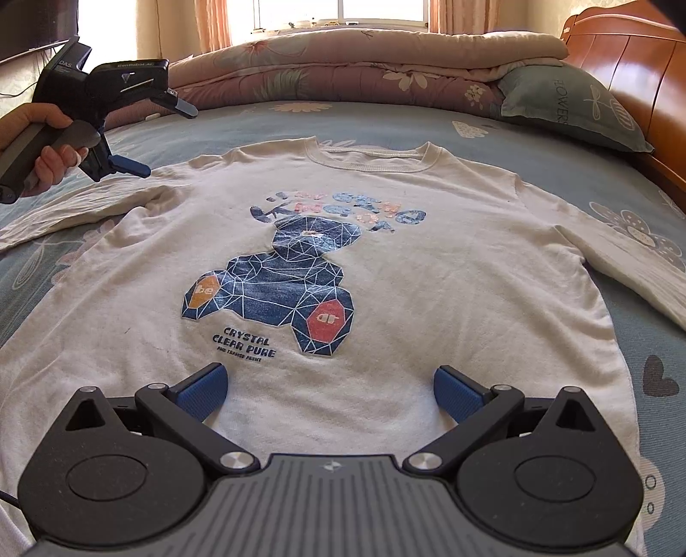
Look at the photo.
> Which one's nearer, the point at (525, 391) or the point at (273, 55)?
Should be the point at (525, 391).
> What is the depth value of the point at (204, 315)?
It's about 6.8 inches away.
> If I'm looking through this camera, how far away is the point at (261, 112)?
25.4 inches.
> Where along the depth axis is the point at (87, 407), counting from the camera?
Estimated at 2.6 inches.
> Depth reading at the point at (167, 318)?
It's roughly 6.7 inches from the lens.
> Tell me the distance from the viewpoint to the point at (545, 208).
The camera is 10.4 inches from the point at (545, 208).
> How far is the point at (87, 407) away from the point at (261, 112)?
Approximately 29.2 inches.
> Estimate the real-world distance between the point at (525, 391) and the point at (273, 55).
Approximately 38.6 inches.
